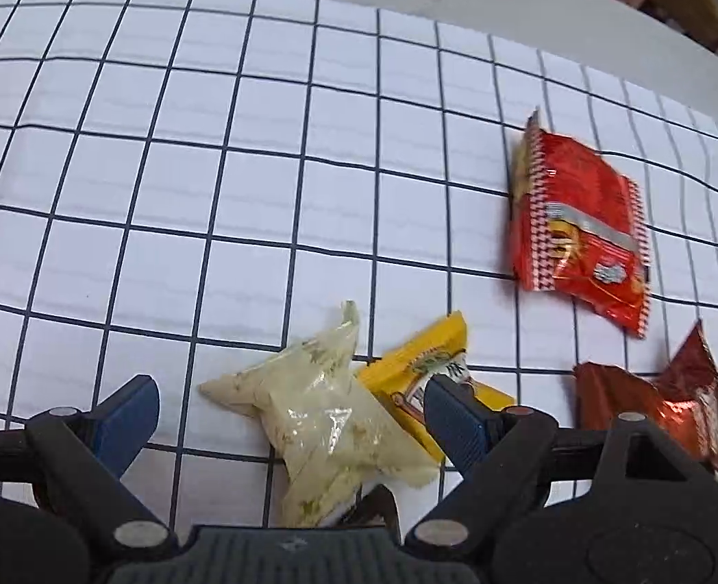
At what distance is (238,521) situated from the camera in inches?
7.49

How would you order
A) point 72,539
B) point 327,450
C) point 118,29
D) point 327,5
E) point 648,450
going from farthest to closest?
point 327,5 → point 118,29 → point 327,450 → point 648,450 → point 72,539

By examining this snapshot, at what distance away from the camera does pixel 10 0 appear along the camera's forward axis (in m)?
0.226

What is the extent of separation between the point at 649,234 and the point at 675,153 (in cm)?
8.4

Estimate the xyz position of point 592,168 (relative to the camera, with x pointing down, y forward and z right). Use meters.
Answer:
(-0.063, 0.248, 0.126)

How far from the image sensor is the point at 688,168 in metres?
0.317

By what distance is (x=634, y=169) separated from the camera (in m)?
0.301

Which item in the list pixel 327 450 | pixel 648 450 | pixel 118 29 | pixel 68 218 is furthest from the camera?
pixel 118 29

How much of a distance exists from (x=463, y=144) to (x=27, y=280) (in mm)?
230

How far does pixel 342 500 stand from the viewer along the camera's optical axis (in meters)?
0.187

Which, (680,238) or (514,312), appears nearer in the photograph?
(514,312)

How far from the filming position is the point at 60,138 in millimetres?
213

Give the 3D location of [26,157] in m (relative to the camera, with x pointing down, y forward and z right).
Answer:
(-0.064, 0.206, -0.160)

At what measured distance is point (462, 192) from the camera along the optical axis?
0.260 metres

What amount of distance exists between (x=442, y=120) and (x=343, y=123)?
0.189 ft

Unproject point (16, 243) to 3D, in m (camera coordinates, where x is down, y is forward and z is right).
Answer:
(-0.020, 0.195, -0.154)

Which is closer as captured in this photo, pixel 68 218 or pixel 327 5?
pixel 68 218

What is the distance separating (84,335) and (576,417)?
0.775 ft

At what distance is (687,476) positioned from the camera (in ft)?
0.223

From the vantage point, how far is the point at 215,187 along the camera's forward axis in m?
0.227

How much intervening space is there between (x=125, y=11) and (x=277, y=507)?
274 millimetres

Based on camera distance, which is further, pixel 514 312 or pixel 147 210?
pixel 514 312

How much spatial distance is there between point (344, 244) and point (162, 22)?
6.52 inches
